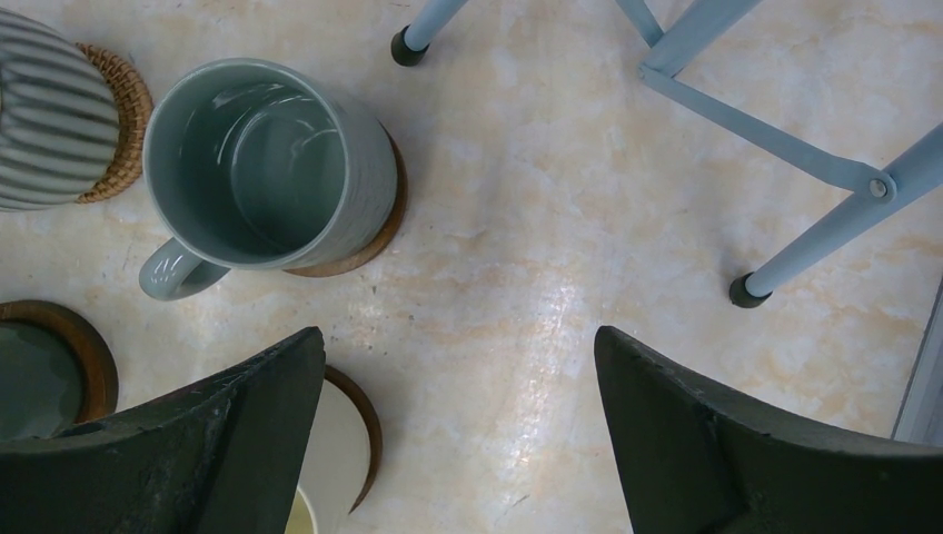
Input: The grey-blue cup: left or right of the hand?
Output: left
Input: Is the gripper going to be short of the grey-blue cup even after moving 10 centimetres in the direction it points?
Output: yes
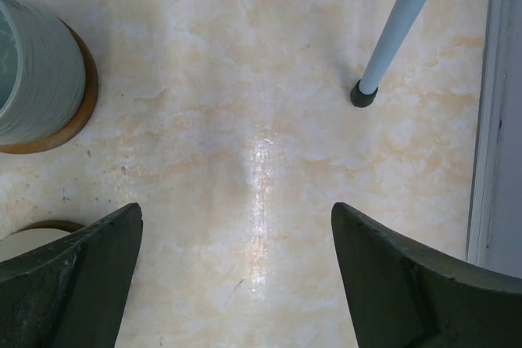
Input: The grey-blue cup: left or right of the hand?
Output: left
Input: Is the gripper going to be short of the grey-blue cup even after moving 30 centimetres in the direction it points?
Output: no
